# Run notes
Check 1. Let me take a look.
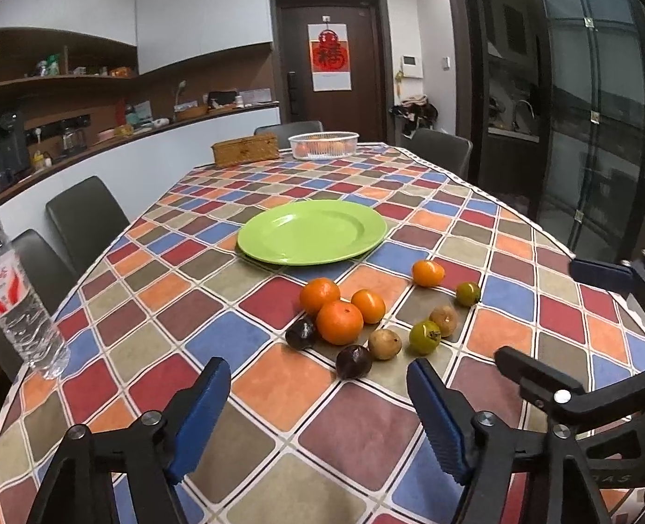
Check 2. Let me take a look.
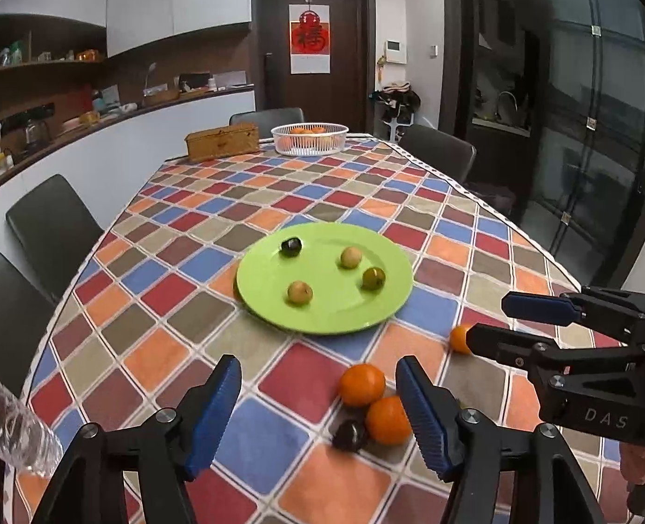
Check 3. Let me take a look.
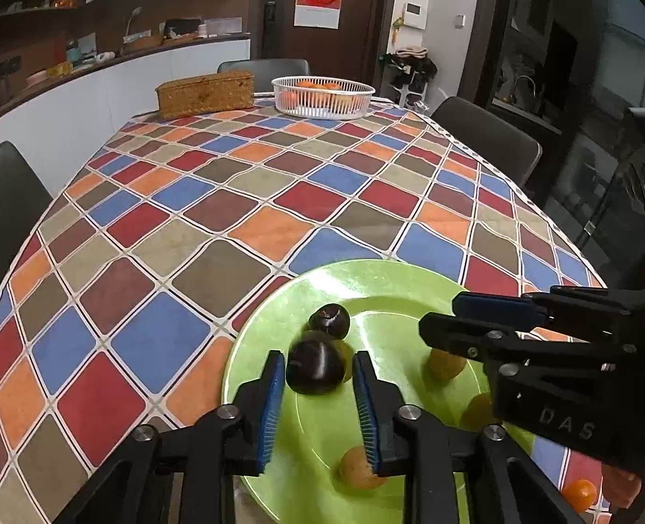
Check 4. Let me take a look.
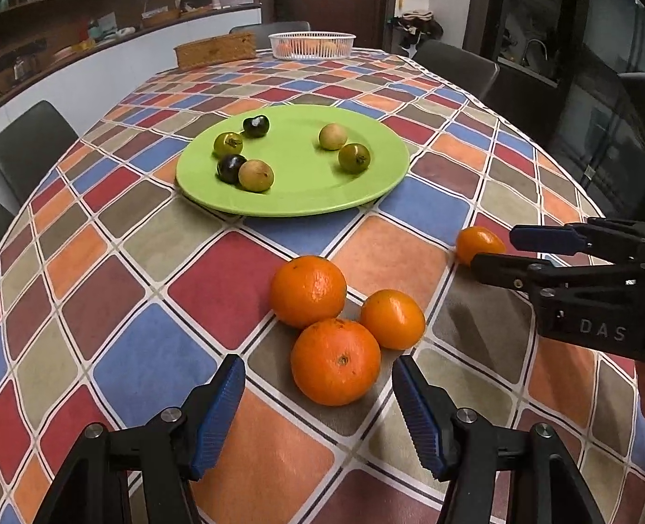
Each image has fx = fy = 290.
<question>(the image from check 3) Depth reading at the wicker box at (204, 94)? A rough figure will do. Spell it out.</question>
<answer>fifty-nine centimetres</answer>
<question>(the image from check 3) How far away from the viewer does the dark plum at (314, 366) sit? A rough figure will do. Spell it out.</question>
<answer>eleven centimetres</answer>
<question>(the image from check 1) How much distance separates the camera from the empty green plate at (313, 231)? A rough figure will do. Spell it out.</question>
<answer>forty-four centimetres</answer>
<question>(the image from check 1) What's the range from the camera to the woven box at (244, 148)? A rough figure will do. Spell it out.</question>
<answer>one hundred centimetres</answer>
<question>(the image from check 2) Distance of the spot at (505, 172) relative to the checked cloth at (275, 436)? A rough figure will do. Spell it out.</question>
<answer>two hundred sixty-seven centimetres</answer>
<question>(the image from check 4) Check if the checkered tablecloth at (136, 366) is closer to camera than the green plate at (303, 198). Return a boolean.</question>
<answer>true</answer>
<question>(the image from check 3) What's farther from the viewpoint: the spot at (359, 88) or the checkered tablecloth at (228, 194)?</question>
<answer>the spot at (359, 88)</answer>
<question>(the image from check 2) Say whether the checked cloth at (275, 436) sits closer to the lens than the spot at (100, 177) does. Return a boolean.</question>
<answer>true</answer>
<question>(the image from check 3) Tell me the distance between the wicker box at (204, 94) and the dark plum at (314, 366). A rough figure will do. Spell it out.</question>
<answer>seventy-three centimetres</answer>
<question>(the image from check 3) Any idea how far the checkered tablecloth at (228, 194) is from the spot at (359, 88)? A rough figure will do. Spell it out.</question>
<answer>fifty-eight centimetres</answer>
